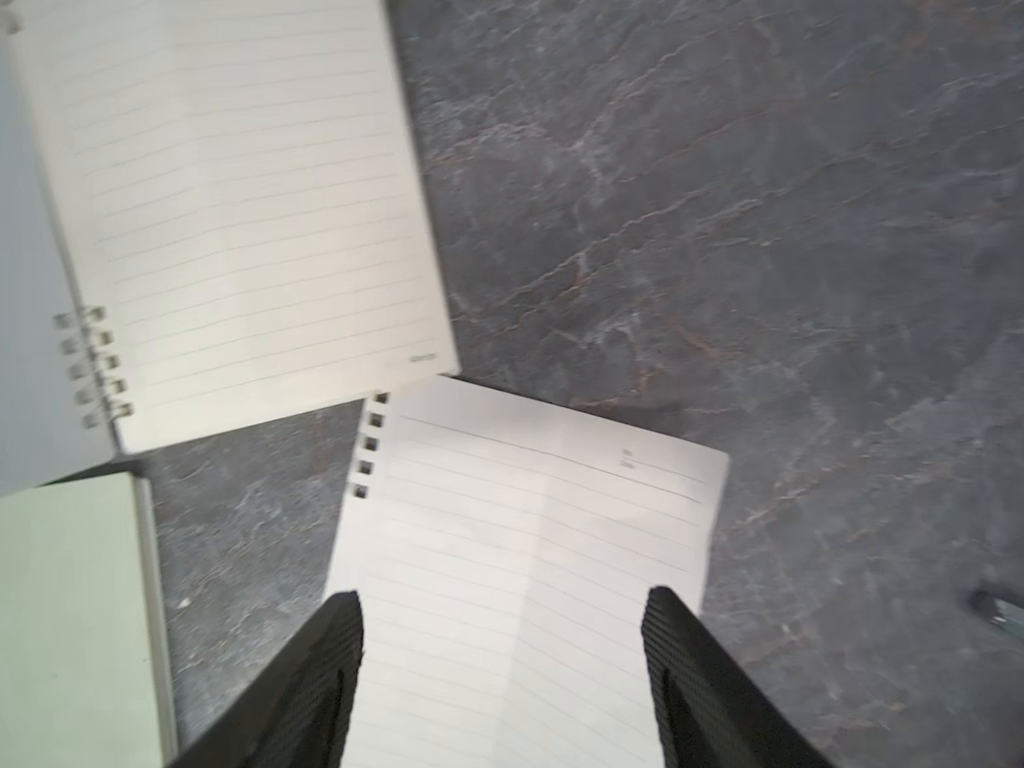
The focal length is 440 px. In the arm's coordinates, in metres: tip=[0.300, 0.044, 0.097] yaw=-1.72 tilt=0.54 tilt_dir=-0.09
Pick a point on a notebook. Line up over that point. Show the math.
Notebook: pixel (522, 512)
Where the gripper would land: (511, 527)
Offset right in the picture ≈ 0.005 m
Offset up in the picture ≈ 0.006 m
Picture right, in the arm's axes = (cos(yaw), sin(yaw)) = (cos(-1.72), sin(-1.72)) = (-0.149, -0.989)
Picture up, in the arm's axes = (-sin(yaw), cos(yaw)) = (0.989, -0.149)
Move = offset right · picture right + offset up · picture up = 0.005 · (-0.149, -0.989) + 0.006 · (0.989, -0.149) = (0.005, -0.006) m
Goal = tip + move = (0.300, 0.044) + (0.005, -0.006) = (0.305, 0.038) m
Distance to move = √(0.005² + (-0.006)²) = 0.008 m
Lined up already (within 0.02 m)? 0.008 < 0.02, so yes
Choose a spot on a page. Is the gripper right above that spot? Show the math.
Page: pixel (222, 115)
Where the gripper would land: (511, 527)
Offset right in the picture ≈ -0.130 m
Offset up in the picture ≈ 0.167 m
Picture right, in the arm's axes = (cos(yaw), sin(yaw)) = (cos(-1.72), sin(-1.72)) = (-0.149, -0.989)
Picture up, in the arm's axes = (-sin(yaw), cos(yaw)) = (0.989, -0.149)
Move = offset right · picture right + offset up · picture up = -0.130 · (-0.149, -0.989) + 0.167 · (0.989, -0.149) = (0.185, 0.104) m
Goal = tip + move = (0.300, 0.044) + (0.185, 0.104) = (0.485, 0.148) m
Distance to move = √(0.185² + 0.104²) = 0.212 m
Lined up (within 0.02 m)? 0.212 ≥ 0.02, so no
